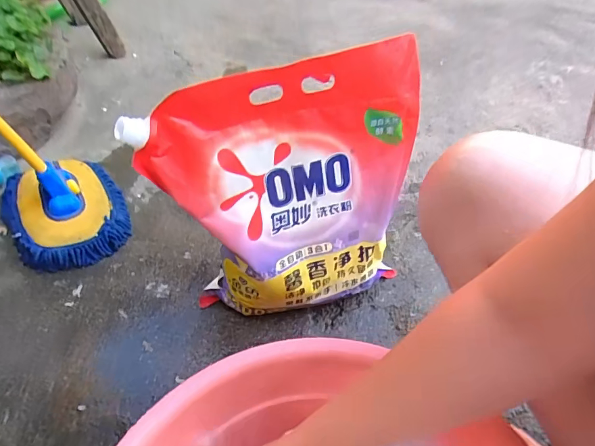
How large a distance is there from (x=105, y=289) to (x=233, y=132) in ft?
1.214

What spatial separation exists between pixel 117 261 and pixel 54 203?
0.148 meters

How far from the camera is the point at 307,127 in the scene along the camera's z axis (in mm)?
481

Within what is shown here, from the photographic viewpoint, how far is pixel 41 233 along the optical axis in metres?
0.678

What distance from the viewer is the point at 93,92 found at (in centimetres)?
102.2

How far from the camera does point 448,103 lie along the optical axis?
1.095 m

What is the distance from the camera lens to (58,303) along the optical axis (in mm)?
630

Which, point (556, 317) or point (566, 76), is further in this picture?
point (566, 76)

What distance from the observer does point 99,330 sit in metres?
0.611

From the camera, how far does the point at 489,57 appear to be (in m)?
1.275

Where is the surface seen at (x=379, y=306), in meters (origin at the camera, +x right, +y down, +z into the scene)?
(0.136, 0.138, 0.678)

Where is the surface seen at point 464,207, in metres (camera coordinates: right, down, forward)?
(0.147, -0.014, 0.361)

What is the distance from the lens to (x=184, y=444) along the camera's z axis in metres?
0.444

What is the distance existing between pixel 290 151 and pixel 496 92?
2.983ft

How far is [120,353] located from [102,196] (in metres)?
0.310

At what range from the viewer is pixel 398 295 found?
69.3cm

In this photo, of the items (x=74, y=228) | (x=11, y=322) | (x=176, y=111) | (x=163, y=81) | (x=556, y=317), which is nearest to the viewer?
(x=556, y=317)

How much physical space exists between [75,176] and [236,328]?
0.425m

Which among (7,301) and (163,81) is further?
(163,81)

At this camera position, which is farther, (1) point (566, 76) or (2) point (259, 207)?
(1) point (566, 76)

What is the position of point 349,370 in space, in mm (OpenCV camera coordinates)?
(62, 174, 483)

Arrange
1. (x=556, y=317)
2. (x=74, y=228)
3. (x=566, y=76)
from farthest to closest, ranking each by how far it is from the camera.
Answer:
(x=566, y=76) > (x=74, y=228) > (x=556, y=317)

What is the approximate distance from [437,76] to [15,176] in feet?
3.514
